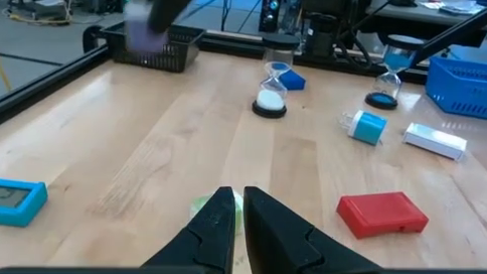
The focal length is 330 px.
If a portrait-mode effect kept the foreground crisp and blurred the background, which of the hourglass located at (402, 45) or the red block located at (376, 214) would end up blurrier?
the hourglass

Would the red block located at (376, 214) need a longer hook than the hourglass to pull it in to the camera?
no

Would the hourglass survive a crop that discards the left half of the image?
yes

